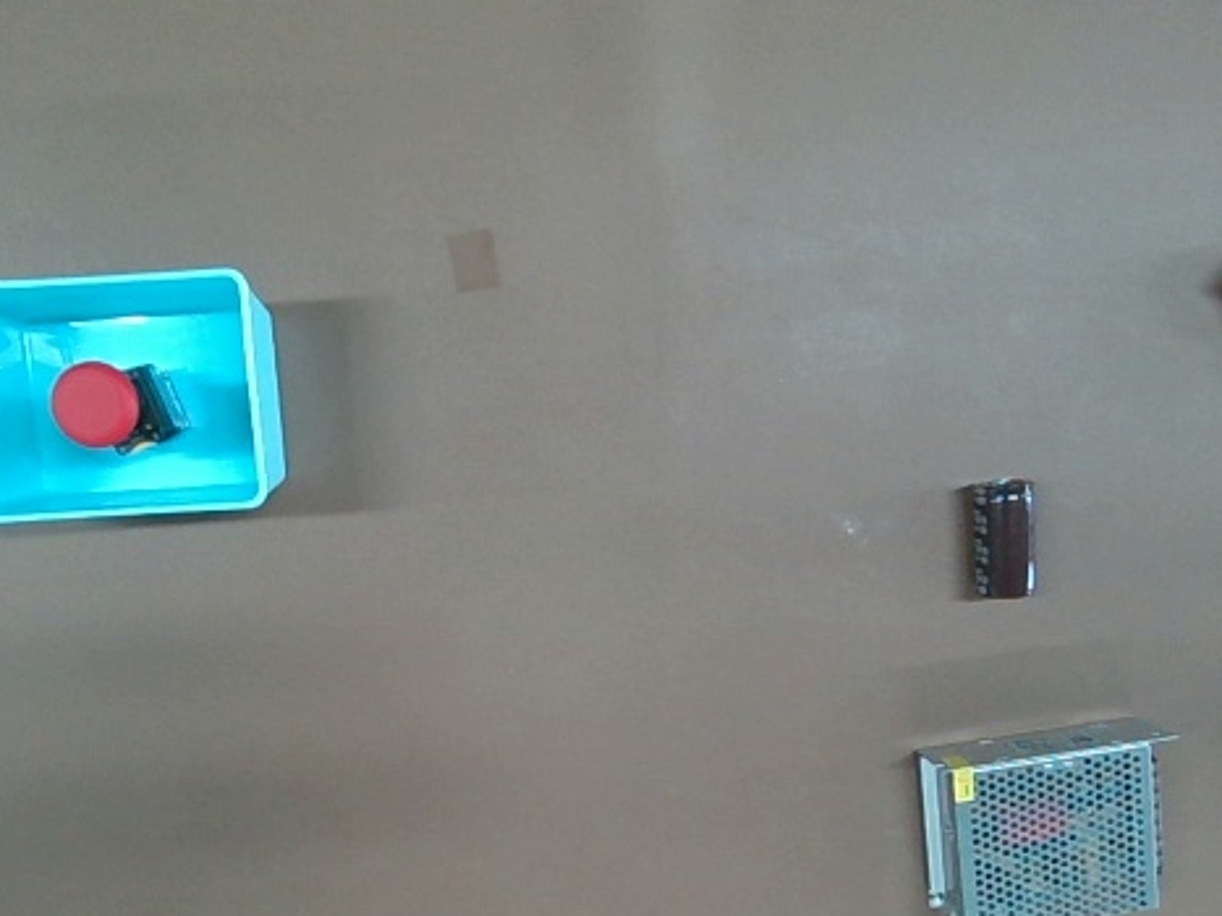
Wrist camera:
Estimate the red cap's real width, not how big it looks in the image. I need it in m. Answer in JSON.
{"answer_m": 0.040}
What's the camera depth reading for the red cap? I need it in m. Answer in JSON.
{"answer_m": 0.457}
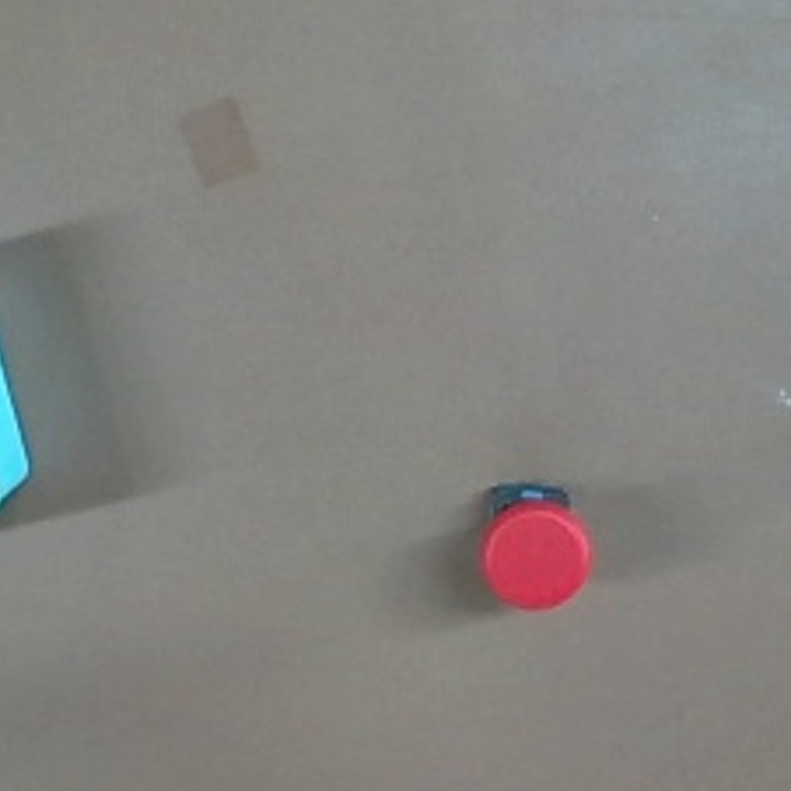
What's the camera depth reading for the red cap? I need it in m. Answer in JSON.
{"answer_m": 0.478}
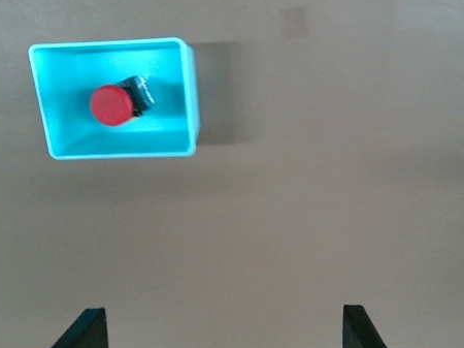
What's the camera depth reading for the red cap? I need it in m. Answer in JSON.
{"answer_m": 0.367}
